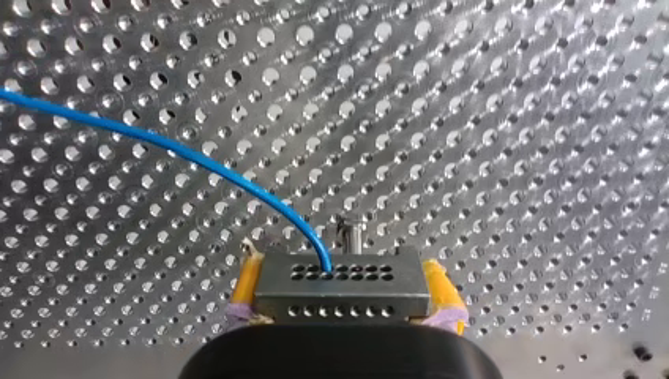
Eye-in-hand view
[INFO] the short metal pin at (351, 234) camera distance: 28.5 cm.
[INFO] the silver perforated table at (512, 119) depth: 26.5 cm.
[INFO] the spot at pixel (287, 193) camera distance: 28.8 cm.
